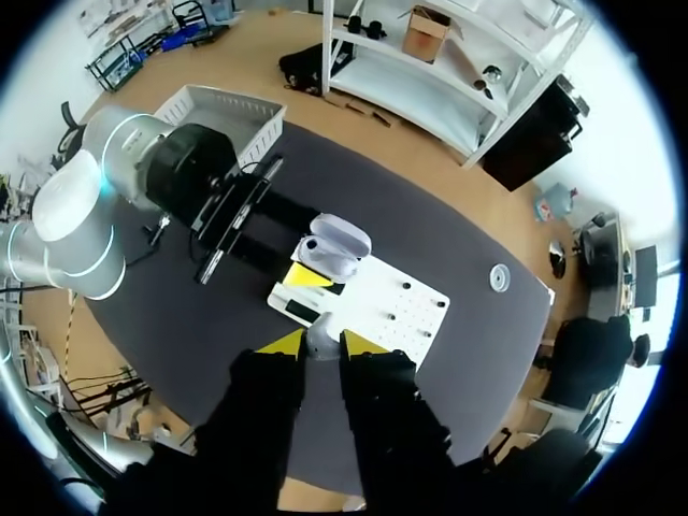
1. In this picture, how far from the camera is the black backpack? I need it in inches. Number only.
49.2
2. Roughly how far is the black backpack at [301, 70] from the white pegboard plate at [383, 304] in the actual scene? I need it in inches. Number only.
66.0
